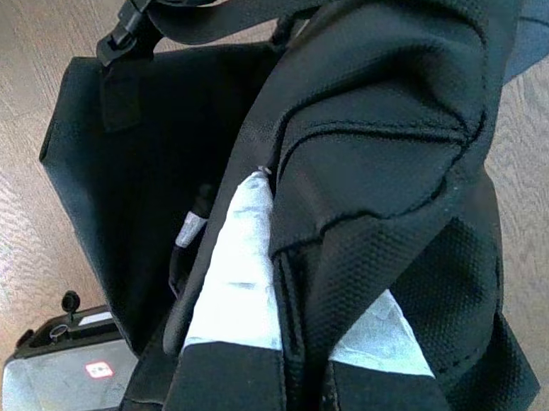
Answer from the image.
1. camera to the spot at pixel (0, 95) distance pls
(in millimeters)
637 millimeters.
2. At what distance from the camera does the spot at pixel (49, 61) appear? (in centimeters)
60.8 centimeters.
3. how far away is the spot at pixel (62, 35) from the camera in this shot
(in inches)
23.3 inches.
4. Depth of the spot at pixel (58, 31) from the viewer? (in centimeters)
59.0 centimeters.
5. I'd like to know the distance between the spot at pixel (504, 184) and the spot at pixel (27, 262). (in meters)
0.770 meters.
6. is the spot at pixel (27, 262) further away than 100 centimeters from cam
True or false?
False.
